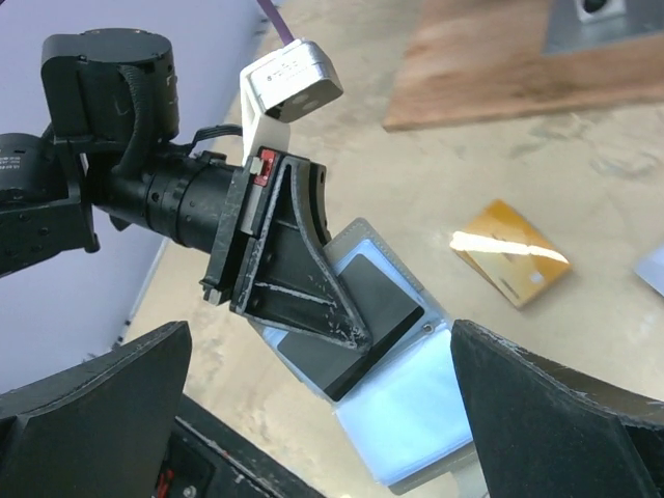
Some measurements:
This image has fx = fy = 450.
how big is the orange-yellow credit card at (x=500, y=244) lengthwise
I need it in cm. Tell me briefly. around 9.0 centimetres
To pick up the orange-yellow credit card at (x=500, y=244), how wide is it across? I need it in cm. Tell me briefly. The orange-yellow credit card at (x=500, y=244): about 5.9 centimetres.
What's the z-distance of the orange-yellow credit card at (x=500, y=244) from the camera? I need it in cm. Tell me briefly. 39.5 centimetres.
